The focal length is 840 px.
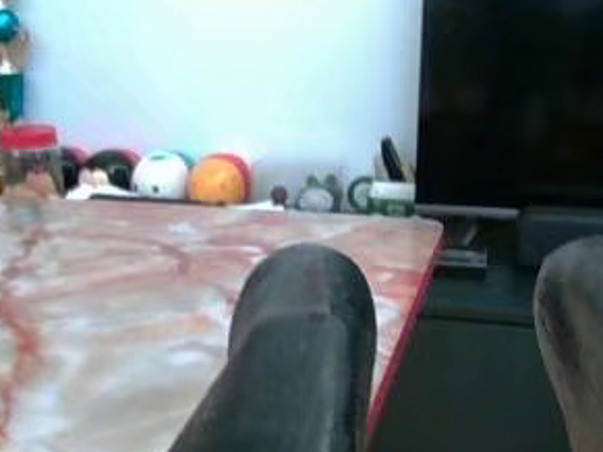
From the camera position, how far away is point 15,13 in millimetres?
1615

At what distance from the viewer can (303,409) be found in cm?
6.6

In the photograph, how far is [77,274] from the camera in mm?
722

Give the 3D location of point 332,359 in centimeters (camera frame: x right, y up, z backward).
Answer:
(0.3, -1.2, -7.4)

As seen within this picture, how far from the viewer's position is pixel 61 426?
46.9 centimetres

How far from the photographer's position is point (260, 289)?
0.093 metres

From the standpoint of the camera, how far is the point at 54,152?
153.2 centimetres

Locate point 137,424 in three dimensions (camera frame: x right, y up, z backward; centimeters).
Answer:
(-9.3, -11.4, -47.0)

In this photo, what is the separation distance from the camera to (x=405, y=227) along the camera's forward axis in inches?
33.77

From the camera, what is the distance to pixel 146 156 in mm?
1627

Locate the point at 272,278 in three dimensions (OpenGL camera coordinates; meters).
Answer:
(-0.003, -0.006, -0.093)

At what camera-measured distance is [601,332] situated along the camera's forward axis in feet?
0.264
